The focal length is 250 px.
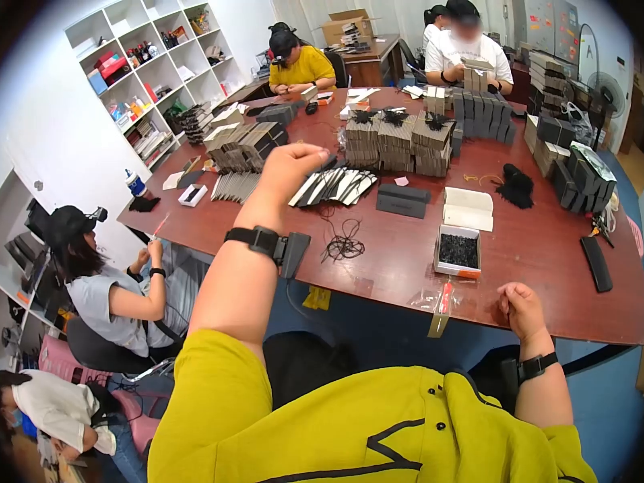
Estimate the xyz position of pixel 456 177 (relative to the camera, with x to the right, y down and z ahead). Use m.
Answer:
(0.399, -0.193, 0.642)

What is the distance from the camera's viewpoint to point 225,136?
0.874 meters

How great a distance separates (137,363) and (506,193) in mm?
1529

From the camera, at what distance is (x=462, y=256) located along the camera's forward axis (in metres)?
0.483

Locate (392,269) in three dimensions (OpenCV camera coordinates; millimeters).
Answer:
(152, 60, 515)

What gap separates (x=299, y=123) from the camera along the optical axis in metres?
1.105

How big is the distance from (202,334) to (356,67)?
222.7cm

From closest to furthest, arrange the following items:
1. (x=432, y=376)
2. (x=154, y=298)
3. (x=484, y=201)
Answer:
(x=432, y=376) < (x=484, y=201) < (x=154, y=298)

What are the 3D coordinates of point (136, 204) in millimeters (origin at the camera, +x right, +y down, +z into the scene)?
(-999, -209, 1053)

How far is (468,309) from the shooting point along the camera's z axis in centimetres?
41.6

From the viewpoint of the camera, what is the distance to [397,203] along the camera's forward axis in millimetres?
611

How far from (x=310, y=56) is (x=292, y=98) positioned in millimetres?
365

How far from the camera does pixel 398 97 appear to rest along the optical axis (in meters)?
1.056

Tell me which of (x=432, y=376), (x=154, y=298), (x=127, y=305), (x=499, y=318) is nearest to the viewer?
(x=432, y=376)

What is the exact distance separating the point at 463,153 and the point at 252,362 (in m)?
0.847

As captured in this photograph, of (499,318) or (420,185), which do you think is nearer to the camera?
(499,318)

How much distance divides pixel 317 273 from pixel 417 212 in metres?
0.291

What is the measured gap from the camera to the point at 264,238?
13.23 inches

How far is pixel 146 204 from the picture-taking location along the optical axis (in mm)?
1026

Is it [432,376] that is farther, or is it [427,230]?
[427,230]

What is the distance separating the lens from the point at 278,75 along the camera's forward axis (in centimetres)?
156.0

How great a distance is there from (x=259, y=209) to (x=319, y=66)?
155.5 cm

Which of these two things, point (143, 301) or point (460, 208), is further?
point (143, 301)
